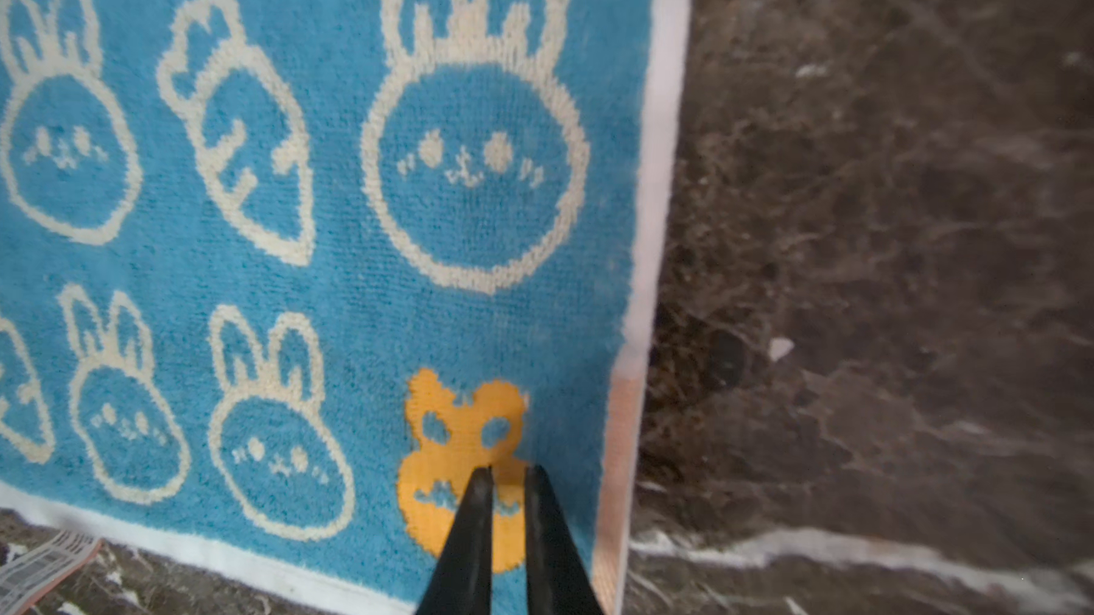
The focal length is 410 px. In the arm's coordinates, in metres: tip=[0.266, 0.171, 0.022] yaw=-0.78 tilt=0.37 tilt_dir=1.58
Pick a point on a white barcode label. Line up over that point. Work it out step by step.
White barcode label: pixel (36, 569)
Going straight down, the gripper lands at: (508, 469)
Offset right in the picture ≈ -0.186 m
Offset up in the picture ≈ -0.074 m
Picture right, in the arm's axes = (cos(yaw), sin(yaw)) = (cos(-0.78), sin(-0.78)) = (0.711, -0.703)
Picture up, in the arm's axes = (-sin(yaw), cos(yaw)) = (0.703, 0.711)
Move = offset right · picture right + offset up · picture up = -0.186 · (0.711, -0.703) + (-0.074) · (0.703, 0.711) = (-0.184, 0.078) m
Goal = tip + move = (0.266, 0.171) + (-0.184, 0.078) = (0.082, 0.249) m
Distance to move = √((-0.184)² + 0.078²) = 0.200 m
Lined up already (within 0.02 m)? 0.200 ≥ 0.02, so no
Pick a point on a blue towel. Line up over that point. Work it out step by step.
Blue towel: pixel (300, 127)
Going straight down, the gripper lands at: (508, 469)
Offset right in the picture ≈ -0.048 m
Offset up in the picture ≈ 0.077 m
Picture right, in the arm's axes = (cos(yaw), sin(yaw)) = (cos(-0.78), sin(-0.78)) = (0.711, -0.703)
Picture up, in the arm's axes = (-sin(yaw), cos(yaw)) = (0.703, 0.711)
Move = offset right · picture right + offset up · picture up = -0.048 · (0.711, -0.703) + 0.077 · (0.703, 0.711) = (0.020, 0.088) m
Goal = tip + move = (0.266, 0.171) + (0.020, 0.088) = (0.286, 0.259) m
Distance to move = √(0.020² + 0.088²) = 0.090 m
Lined up already (within 0.02 m)? 0.090 ≥ 0.02, so no
